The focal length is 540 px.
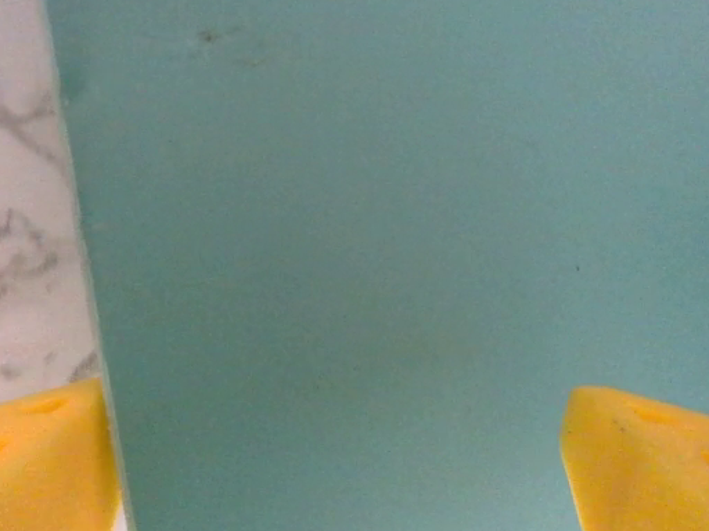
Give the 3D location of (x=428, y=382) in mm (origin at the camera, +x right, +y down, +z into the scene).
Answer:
(17, 27, 127)

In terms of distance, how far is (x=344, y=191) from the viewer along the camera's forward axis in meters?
0.12

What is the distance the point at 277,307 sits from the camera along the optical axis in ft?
0.37

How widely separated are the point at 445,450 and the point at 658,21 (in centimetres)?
12.2

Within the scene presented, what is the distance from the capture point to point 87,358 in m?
0.12

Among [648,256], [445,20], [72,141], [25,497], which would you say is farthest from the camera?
[648,256]

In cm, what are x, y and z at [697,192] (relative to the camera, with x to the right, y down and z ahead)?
(9.3, -2.0, 14.7)

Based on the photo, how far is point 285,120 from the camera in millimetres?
112

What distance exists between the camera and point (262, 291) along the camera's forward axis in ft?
0.37

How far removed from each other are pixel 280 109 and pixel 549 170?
67mm

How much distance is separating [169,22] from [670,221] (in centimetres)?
13.4

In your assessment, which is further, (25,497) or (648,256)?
(648,256)

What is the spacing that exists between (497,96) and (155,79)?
3.01 inches

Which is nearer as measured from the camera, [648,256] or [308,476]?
[308,476]

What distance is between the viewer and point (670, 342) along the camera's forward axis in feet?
0.49

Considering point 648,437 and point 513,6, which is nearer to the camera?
point 648,437

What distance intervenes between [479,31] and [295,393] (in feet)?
0.30

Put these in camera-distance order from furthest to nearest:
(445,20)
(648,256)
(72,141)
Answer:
(648,256) → (445,20) → (72,141)

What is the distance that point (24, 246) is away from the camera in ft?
0.36

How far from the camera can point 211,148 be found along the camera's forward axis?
107 millimetres

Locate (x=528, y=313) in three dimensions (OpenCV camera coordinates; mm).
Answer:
(43, 12, 135)

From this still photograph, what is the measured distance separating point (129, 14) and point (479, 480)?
130mm

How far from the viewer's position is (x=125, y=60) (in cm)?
10.2
